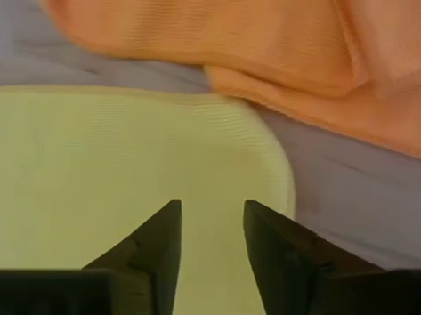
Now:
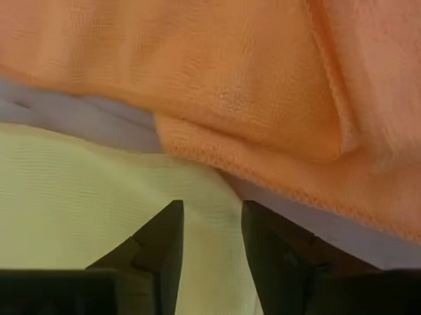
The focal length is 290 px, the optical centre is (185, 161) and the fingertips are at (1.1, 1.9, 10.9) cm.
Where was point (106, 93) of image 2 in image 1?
[165, 56]
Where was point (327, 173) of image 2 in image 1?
[342, 104]
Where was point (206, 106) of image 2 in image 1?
[246, 57]
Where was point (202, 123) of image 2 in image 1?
[244, 70]
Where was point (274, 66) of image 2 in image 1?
[300, 25]
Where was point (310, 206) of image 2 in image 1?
[328, 130]
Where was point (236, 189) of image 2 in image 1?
[269, 125]
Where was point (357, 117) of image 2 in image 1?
[366, 58]
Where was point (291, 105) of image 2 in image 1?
[314, 54]
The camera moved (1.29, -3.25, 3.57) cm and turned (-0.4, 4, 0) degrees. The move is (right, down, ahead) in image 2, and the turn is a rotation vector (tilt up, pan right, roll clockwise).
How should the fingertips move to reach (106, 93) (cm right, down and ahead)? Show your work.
Same point in image 1: (165, 56)
Lens distortion: small
Corrected for the turn = (165, 56) rotated by (0.4, -4, 0) degrees = (144, 53)
Disparity in y = 53 - 93 = -40 px
Pixels from centre = 53 - 161 = -108 px
Depth = (focal length · move down - pixels from centre · move ahead) / disparity = (290 · (-3.25) - (-108) · 3.57) / (-40) = (-942.5 - (-385.56)) / (-40) = -556.94 / (-40) = 13.9 cm
Right of the camera = (x - centre x) · depth / focal length = (106 - 185) · 13.9 / 290 = -3.8 cm
Down from the camera = (y - centre y) · depth / focal length = (93 - 161) · 13.9 / 290 = -3.3 cm
From the fingertips = (right, down, depth) - fingertips = (-3.8, -3.3, 13.9) - (1.1, 1.9, 10.9) = (-4.9, -5.2, 3.0) cm
Between the fingers? no
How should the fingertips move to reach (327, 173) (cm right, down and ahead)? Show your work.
Same point in image 1: (342, 104)
Lens distortion: small
Corrected for the turn = (342, 104) rotated by (0.4, -4, 0) degrees = (317, 104)
Disparity in y = 104 - 173 = -69 px
Pixels from centre = 104 - 161 = -57 px
Depth = (focal length · move down - pixels from centre · move ahead) / disparity = (290 · (-3.25) - (-57) · 3.57) / (-69) = (-942.5 - (-203.49)) / (-69) = -739.01 / (-69) = 10.7 cm
Right of the camera = (x - centre x) · depth / focal length = (327 - 185) · 10.7 / 290 = 5.2 cm
Down from the camera = (y - centre y) · depth / focal length = (173 - 161) · 10.7 / 290 = 0.4 cm
From the fingertips = (right, down, depth) - fingertips = (5.2, 0.4, 10.7) - (1.1, 1.9, 10.9) = (4.1, -1.5, -0.2) cm
Between the fingers? maybe
